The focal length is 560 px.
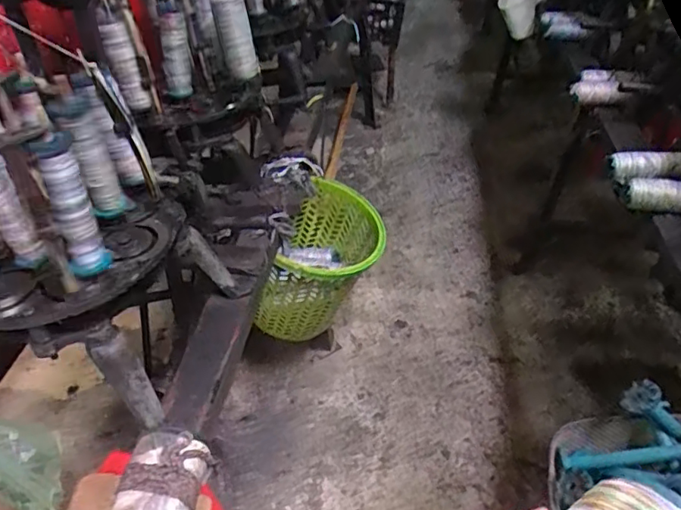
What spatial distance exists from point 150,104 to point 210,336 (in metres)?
0.410

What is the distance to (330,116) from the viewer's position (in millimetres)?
2463

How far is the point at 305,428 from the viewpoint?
54.18 inches

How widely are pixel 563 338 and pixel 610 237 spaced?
1.260ft

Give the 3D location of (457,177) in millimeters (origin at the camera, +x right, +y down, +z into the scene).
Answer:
(449, -301, 2193)

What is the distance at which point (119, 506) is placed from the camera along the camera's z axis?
60.5cm

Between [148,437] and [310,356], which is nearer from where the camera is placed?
[148,437]

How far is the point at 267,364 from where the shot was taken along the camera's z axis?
4.959ft

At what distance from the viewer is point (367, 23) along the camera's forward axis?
2.254 meters

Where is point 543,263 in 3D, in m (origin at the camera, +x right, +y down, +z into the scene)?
(0.637, 0.027, 1.804)

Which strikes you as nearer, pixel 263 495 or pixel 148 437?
pixel 148 437

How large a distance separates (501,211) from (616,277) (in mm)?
431

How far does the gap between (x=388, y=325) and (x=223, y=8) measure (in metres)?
1.015

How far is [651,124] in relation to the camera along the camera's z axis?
1.313 metres

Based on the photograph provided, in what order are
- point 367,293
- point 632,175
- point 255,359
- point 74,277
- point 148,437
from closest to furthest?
point 74,277, point 148,437, point 632,175, point 255,359, point 367,293

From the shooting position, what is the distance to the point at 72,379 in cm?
151.4

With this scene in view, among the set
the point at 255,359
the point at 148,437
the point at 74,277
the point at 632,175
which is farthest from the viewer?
the point at 255,359

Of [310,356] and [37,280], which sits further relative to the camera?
[310,356]

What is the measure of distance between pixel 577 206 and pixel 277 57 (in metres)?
1.078

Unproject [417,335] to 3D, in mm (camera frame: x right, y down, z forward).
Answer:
(219, 231, 1614)

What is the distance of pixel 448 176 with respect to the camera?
2.220 m

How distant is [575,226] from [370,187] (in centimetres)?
75.1

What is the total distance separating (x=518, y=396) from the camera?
1.467 metres
